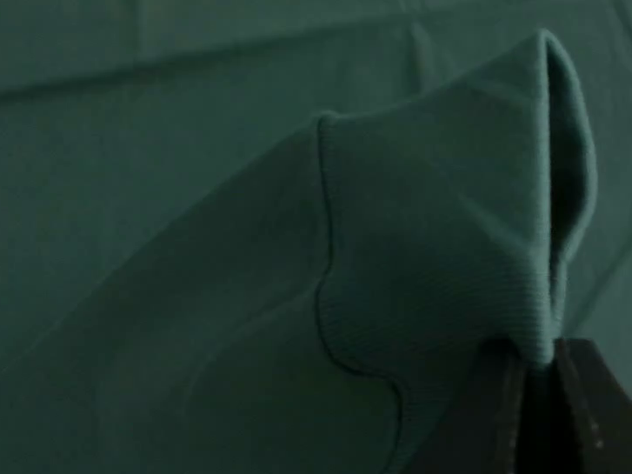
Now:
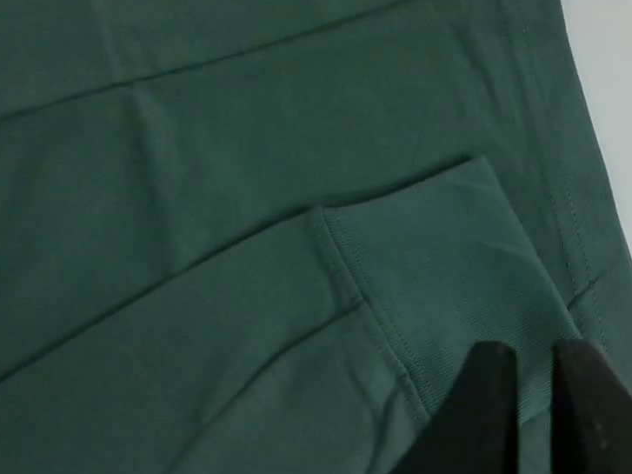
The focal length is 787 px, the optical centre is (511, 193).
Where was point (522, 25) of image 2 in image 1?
out of view
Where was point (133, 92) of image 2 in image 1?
[410, 23]
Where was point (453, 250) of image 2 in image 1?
[600, 137]
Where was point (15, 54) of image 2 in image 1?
out of view
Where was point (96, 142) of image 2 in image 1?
[385, 49]
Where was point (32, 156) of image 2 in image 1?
[347, 54]
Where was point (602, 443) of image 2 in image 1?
on the gripper
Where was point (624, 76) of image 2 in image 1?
out of view
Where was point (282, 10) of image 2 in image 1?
out of view
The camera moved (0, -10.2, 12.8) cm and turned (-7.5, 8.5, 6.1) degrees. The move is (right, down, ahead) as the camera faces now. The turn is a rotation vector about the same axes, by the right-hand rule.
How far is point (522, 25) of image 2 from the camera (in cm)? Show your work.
In image 1: out of view, so can't triangulate
Depth ≈ 28.6 cm
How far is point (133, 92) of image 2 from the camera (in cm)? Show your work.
In image 1: (410, 23)
Lens distortion: small
Corrected for the turn = (410, 23) rotated by (7.5, -8.5, -6.1) degrees = (257, -77)
Parallax in y = -77 − 92 = -169 px
Pixels from centre = -77 − 193 = -270 px
Depth = (focal length × move down − pixels from centre × move ahead) ÷ parallax = (787 × (-10.2) − (-270) × 12.8) ÷ (-169) = (-8027.4 − (-3456)) ÷ (-169) = -4571.4 ÷ (-169) = 27.0 cm
